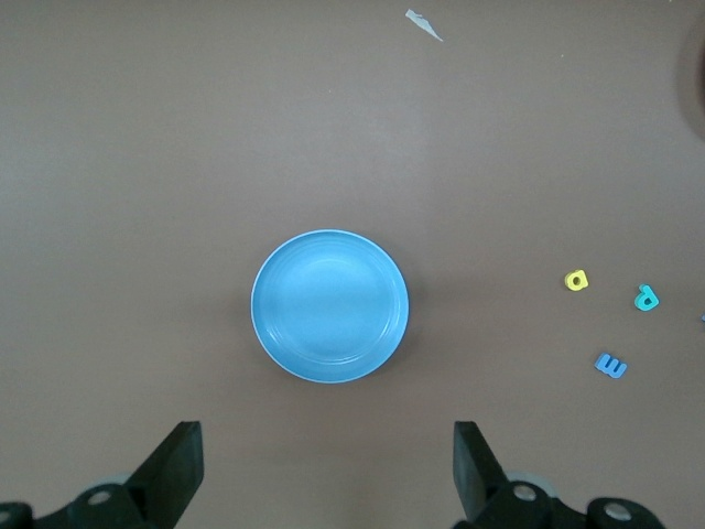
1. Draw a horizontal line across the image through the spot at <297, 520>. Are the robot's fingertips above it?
yes
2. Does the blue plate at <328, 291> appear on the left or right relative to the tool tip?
left
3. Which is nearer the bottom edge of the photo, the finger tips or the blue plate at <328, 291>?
the finger tips
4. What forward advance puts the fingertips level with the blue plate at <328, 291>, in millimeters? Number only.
385
